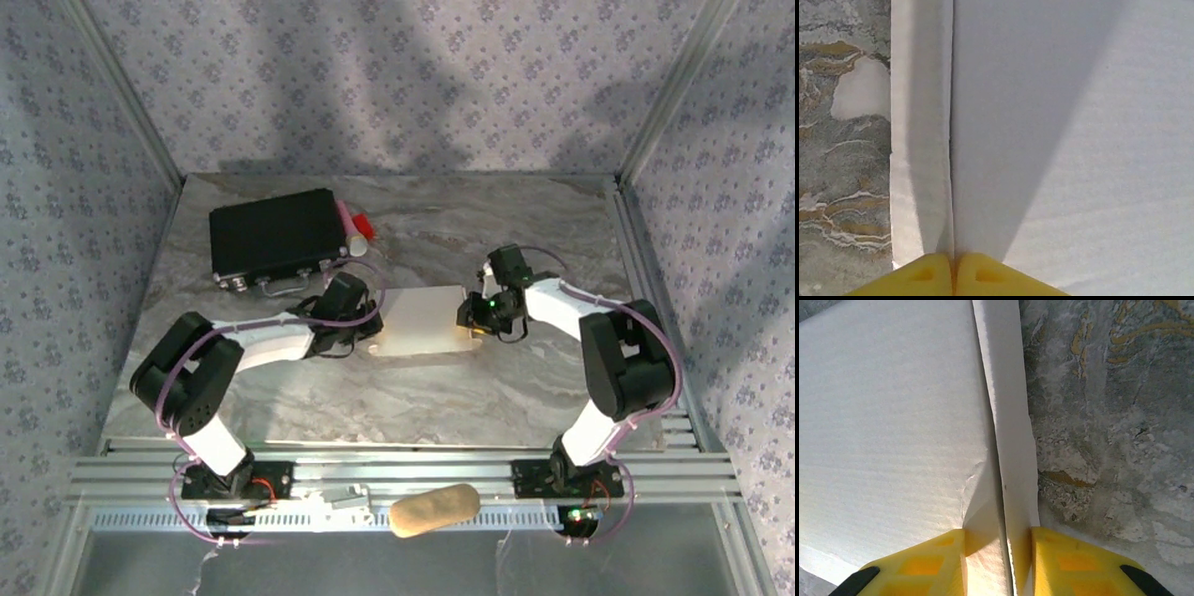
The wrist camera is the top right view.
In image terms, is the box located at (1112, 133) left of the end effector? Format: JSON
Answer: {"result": false}
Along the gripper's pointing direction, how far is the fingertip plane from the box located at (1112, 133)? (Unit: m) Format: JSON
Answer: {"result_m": 0.047}
